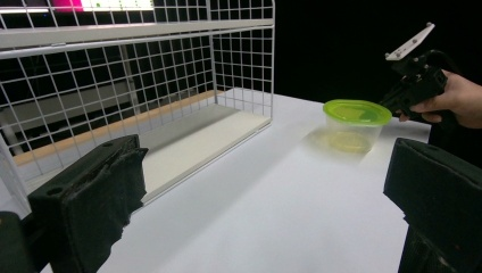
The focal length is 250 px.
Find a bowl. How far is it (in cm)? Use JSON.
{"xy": [367, 120], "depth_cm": 39.7}
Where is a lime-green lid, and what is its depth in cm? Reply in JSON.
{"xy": [354, 112], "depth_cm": 42.0}
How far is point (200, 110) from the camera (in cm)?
55.0
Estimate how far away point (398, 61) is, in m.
0.408
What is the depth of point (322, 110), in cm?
57.3
